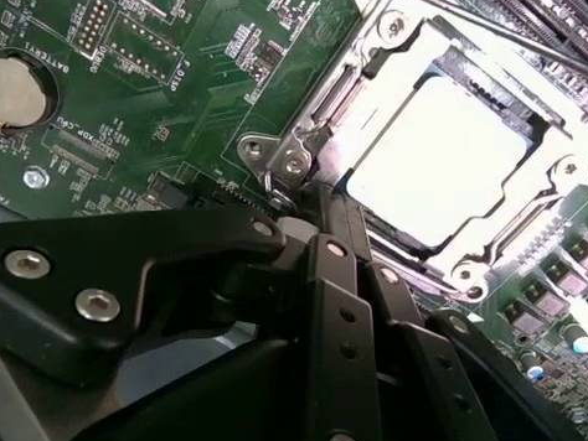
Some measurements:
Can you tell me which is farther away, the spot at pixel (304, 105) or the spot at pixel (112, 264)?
spot at pixel (304, 105)

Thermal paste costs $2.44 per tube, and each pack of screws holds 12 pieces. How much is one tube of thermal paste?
$2.44

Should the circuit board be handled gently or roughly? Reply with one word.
Gently

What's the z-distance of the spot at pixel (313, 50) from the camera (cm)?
14.2

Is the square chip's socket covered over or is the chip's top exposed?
The top is exposed

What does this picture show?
A black robotic gripper is reaching over a green circuit board, next to a shiny square chip held in a metal frame.

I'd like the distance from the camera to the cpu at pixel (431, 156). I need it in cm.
14.7

